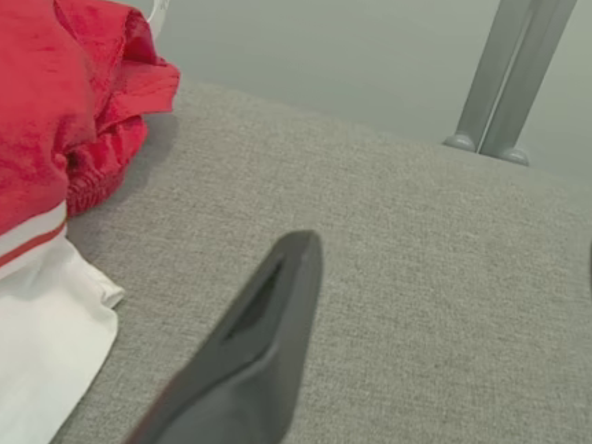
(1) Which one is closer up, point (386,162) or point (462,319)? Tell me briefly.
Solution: Point (462,319), it seems.
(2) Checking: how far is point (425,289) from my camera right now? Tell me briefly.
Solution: Roughly 299 millimetres from the viewpoint.
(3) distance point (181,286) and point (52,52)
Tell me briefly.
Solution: roughly 98 millimetres
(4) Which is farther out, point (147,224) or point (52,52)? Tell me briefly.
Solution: Point (147,224).
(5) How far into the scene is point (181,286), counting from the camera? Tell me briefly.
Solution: Roughly 280 millimetres.
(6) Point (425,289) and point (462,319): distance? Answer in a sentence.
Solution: It comes to 23 millimetres.
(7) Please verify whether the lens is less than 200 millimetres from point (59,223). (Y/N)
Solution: N.
